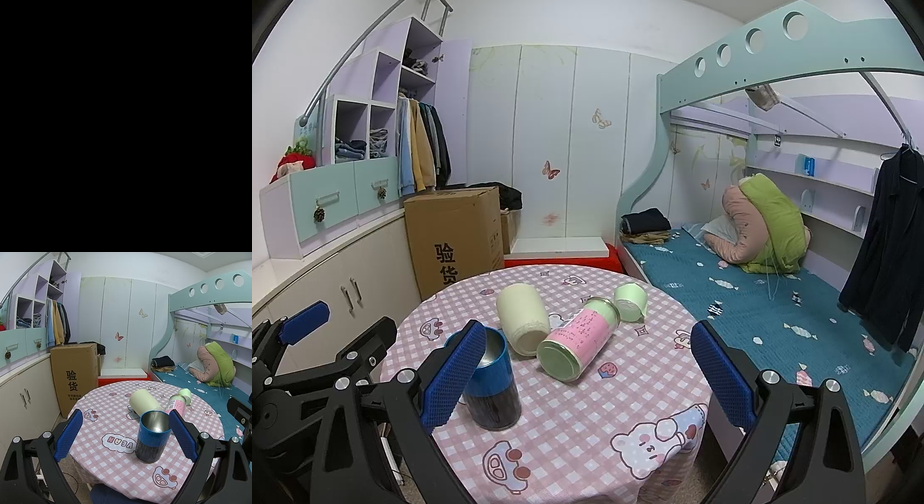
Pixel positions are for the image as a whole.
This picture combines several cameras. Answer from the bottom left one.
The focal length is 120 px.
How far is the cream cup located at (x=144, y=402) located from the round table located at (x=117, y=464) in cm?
19.9 centimeters
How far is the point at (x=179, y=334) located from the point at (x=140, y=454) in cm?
202.9 centimeters
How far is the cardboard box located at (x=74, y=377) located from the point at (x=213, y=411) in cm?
115.4 centimeters
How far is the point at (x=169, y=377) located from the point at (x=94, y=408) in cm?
131.7 centimeters
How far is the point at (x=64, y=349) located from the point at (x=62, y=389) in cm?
42.5 centimeters
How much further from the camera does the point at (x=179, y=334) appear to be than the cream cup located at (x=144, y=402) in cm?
145.5 centimeters
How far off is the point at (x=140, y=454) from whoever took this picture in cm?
22.3 centimeters
